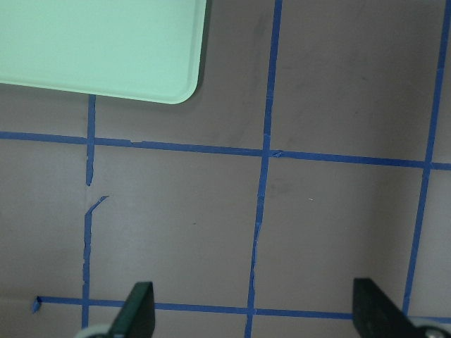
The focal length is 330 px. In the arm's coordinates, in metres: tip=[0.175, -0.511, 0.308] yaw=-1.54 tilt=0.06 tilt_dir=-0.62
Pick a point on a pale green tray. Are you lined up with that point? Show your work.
Pale green tray: at (130, 48)
Where the gripper would land: (229, 199)
Error right in the picture ≈ -0.129 m
Error up in the picture ≈ 0.208 m
Picture right, in the arm's axes = (cos(yaw), sin(yaw)) = (cos(-1.54), sin(-1.54)) = (0.031, -1.000)
Picture up, in the arm's axes = (-sin(yaw), cos(yaw)) = (1.000, 0.031)
Move = error right · picture right + error up · picture up = -0.129 · (0.031, -1.000) + 0.208 · (1.000, 0.031) = (0.204, 0.135) m
Goal = tip + move = (0.175, -0.511) + (0.204, 0.135) = (0.379, -0.376) m
Length of the move = √(0.204² + 0.135²) = 0.245 m
Lined up (within 0.02 m)? 0.245 ≥ 0.02, so no
